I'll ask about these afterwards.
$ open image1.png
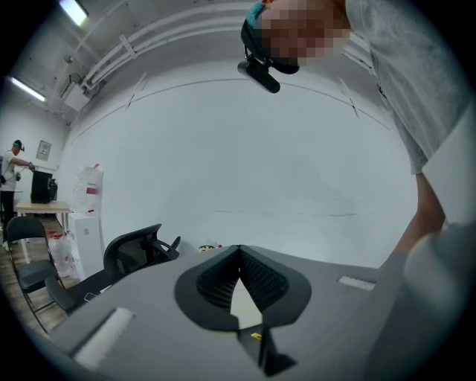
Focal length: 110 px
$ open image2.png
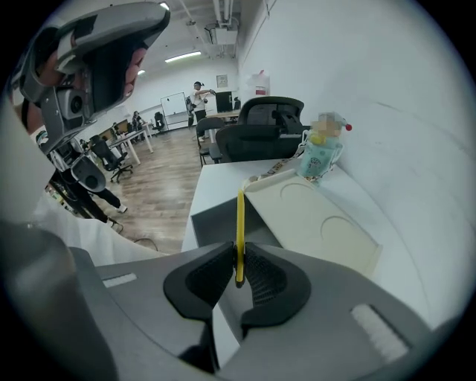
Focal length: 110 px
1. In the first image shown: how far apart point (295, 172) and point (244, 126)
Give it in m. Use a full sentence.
The real-world distance between point (295, 172) and point (244, 126) is approximately 0.446 metres.
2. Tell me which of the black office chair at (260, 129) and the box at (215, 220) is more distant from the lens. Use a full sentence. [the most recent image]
From the camera's viewpoint, the farther of the black office chair at (260, 129) and the box at (215, 220) is the black office chair.
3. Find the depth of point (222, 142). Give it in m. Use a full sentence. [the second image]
Along the camera's viewing axis, point (222, 142) is 0.399 metres out.
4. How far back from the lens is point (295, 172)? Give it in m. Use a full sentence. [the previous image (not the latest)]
Point (295, 172) has a depth from the camera of 0.638 metres.
